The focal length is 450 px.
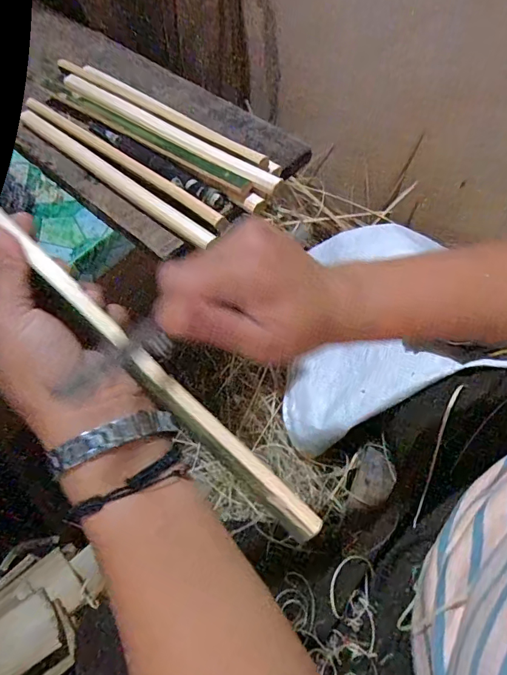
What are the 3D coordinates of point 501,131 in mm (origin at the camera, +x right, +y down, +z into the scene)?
(384, -318, 698)

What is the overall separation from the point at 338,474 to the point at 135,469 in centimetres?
43.9

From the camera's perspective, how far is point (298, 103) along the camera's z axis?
77.8 cm

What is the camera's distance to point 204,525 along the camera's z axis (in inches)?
9.31

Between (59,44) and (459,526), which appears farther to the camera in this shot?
(59,44)

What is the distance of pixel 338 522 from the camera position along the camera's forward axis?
566 mm

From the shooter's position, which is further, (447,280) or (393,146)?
(393,146)

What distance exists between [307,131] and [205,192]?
465 millimetres

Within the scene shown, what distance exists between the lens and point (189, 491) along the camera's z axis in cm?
24.0

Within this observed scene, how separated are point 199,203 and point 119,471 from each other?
0.281 meters

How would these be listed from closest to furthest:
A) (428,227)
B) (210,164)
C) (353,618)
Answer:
(353,618) → (210,164) → (428,227)

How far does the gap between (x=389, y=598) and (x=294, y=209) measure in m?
0.606

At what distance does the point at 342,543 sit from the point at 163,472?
1.266ft

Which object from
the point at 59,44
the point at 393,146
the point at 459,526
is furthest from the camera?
the point at 393,146

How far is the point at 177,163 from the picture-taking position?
463mm

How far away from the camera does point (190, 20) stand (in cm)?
69.3

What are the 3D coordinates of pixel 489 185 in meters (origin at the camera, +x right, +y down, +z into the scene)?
(0.402, -0.259, 0.770)

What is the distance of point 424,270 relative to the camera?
0.301 m

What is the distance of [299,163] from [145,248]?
193mm

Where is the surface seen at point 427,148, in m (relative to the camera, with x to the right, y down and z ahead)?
(0.292, -0.318, 0.759)

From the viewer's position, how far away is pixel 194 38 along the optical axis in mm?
717

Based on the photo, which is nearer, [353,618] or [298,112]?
[353,618]

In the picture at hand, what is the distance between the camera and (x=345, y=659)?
0.358 meters
